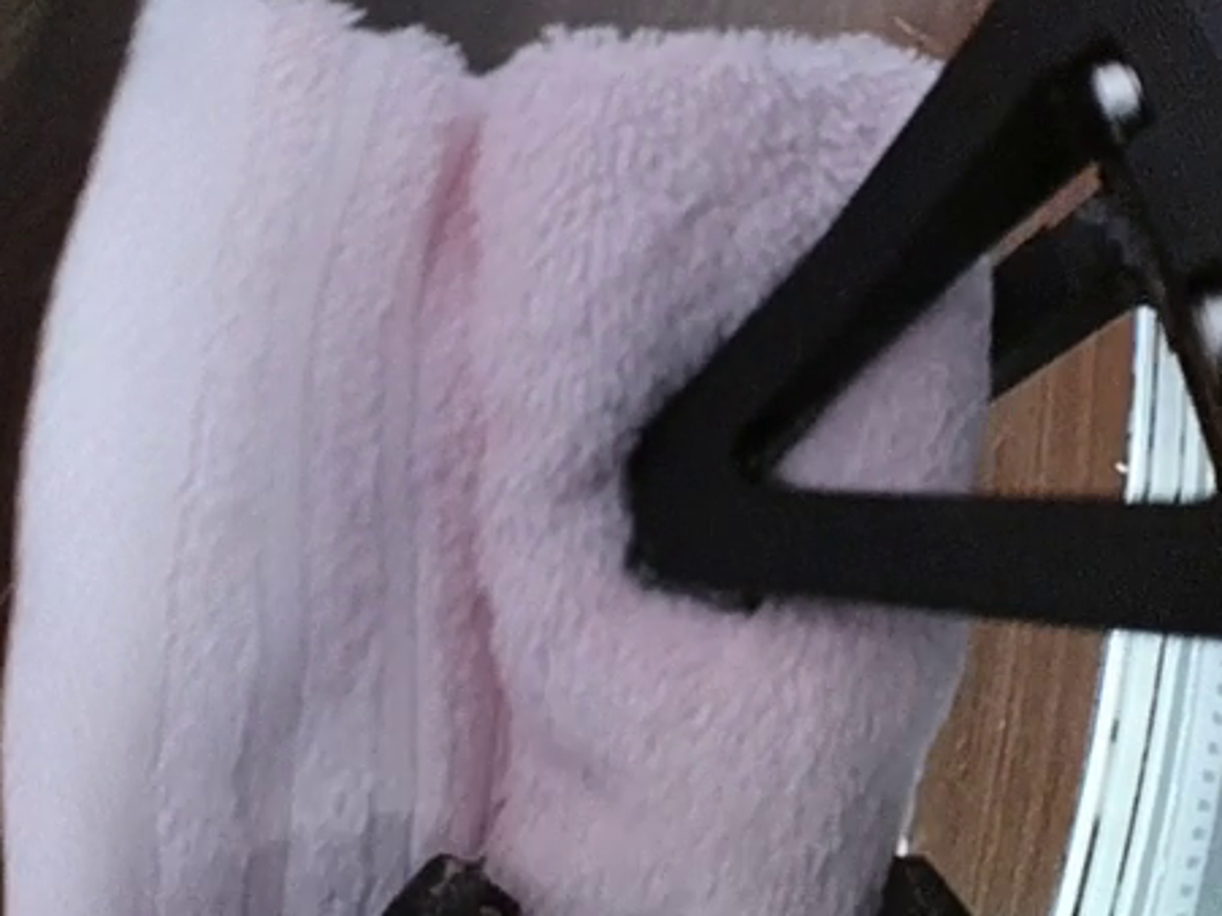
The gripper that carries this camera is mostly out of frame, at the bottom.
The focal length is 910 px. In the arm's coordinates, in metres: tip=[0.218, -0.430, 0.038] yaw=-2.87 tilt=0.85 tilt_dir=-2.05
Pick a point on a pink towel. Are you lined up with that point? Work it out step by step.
Pink towel: pixel (380, 299)
Spot straight below the gripper: (675, 906)
Error right in the picture ~ -0.029 m
Error up in the picture ~ 0.068 m
Picture right, in the arm's axes = (cos(yaw), sin(yaw)) = (cos(-2.87), sin(-2.87)) = (-0.963, -0.268)
Picture up, in the arm's axes = (-sin(yaw), cos(yaw)) = (0.268, -0.963)
Move = error right * picture right + error up * picture up = -0.029 * (-0.963, -0.268) + 0.068 * (0.268, -0.963) = (0.046, -0.058) m
New position = tip + move = (0.218, -0.430) + (0.046, -0.058) = (0.264, -0.488) m
Length of the move = sqrt(0.046**2 + (-0.058)**2) = 0.074 m
Lined up (within 0.02 m)? 0.074 >= 0.02, so no
